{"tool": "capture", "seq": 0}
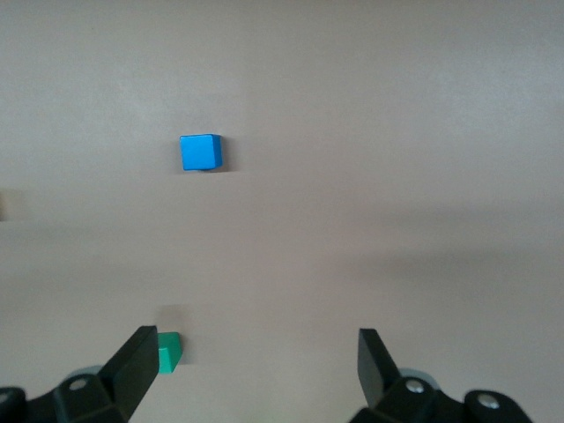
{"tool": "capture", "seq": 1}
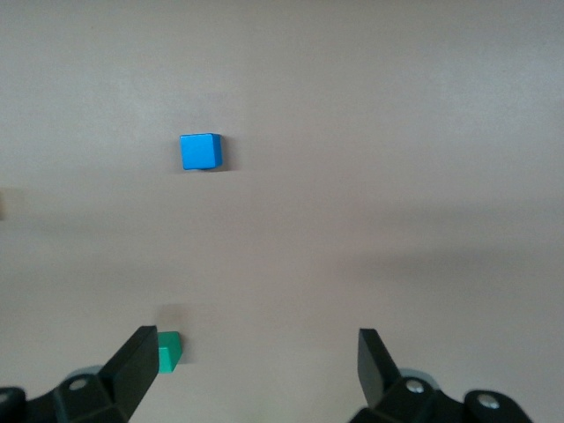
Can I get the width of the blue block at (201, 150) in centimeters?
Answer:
6.3
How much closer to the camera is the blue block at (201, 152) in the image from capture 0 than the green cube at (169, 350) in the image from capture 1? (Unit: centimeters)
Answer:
8.0
